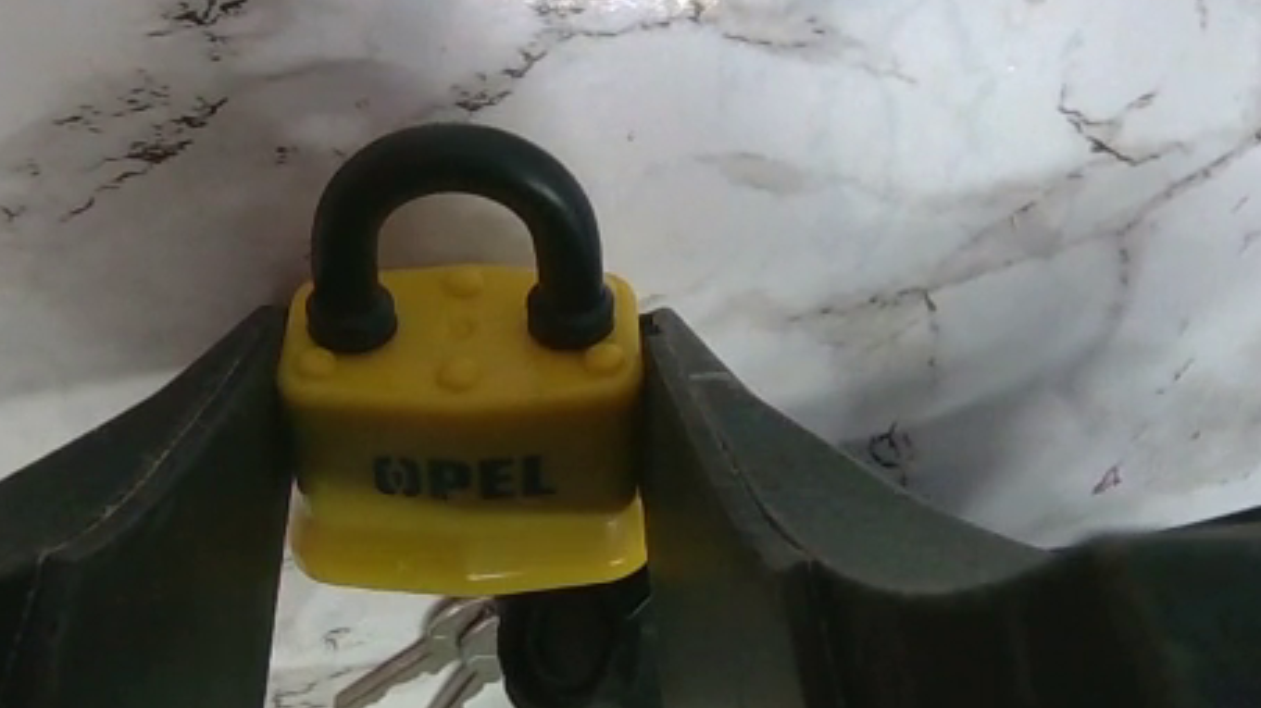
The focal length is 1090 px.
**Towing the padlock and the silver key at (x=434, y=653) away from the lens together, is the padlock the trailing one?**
Yes

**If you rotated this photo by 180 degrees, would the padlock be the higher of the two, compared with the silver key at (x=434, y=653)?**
No

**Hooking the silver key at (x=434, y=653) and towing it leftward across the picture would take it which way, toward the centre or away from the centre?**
Away from the centre

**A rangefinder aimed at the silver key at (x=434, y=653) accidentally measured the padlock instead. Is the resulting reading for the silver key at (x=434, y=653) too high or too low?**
Too low

